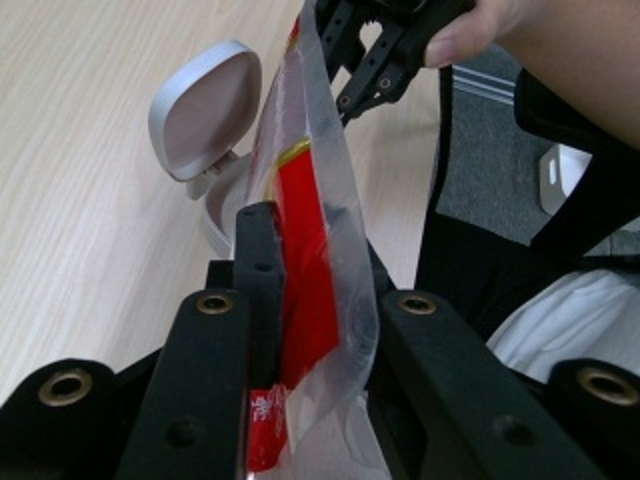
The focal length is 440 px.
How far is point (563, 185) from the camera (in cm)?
101.7
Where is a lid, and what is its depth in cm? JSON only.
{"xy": [205, 105], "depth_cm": 22.7}
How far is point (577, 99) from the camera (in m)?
0.319
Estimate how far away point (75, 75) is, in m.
0.424
